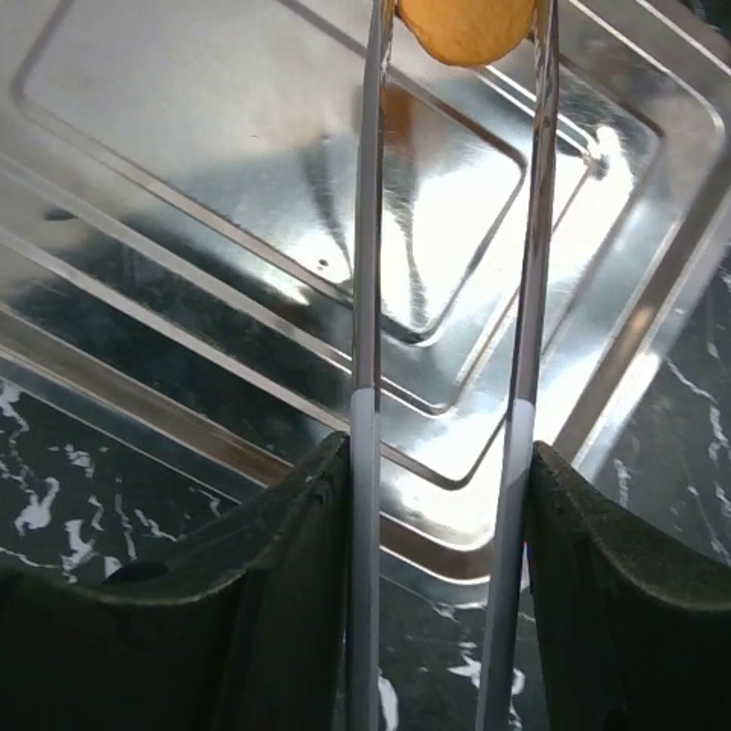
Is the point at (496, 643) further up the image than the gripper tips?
No.

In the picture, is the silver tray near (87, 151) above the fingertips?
Yes.

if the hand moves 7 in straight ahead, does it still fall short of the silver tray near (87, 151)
no

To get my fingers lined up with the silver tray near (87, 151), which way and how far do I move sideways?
Looks like 130 mm to the left.

